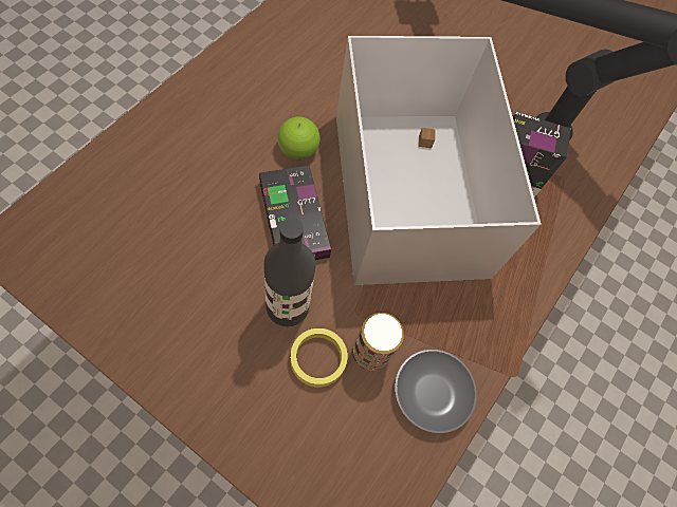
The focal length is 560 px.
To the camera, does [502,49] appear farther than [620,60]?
Yes

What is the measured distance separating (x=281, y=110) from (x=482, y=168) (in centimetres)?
42.7

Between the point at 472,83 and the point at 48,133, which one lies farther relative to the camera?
the point at 48,133

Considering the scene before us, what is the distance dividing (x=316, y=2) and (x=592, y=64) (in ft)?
2.10

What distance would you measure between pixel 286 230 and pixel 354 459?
1.347 ft

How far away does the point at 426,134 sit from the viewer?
1.14m

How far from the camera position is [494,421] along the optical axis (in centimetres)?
171.1

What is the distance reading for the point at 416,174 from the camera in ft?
3.72

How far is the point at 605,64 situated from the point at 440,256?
445 mm

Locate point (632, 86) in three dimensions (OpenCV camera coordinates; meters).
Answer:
(0.676, -0.386, 1.299)

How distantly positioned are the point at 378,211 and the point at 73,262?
55.9 cm

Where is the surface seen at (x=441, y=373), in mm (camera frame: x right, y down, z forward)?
(177, 206, 966)

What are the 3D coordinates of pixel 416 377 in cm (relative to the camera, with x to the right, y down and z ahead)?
(13.2, 21.1, 95.9)

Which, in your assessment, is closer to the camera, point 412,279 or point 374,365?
point 374,365

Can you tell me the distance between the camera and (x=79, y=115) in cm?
202.5

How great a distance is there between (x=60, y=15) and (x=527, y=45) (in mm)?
1828

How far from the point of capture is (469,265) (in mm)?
984

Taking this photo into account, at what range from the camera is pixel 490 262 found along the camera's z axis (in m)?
0.98

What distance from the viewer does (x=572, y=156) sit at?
119.5 cm

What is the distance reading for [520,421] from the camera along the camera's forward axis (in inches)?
67.69

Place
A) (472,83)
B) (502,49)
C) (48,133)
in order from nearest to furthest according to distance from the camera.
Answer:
(472,83)
(502,49)
(48,133)

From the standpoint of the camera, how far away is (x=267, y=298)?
0.91 metres

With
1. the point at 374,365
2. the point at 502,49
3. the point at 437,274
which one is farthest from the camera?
the point at 502,49
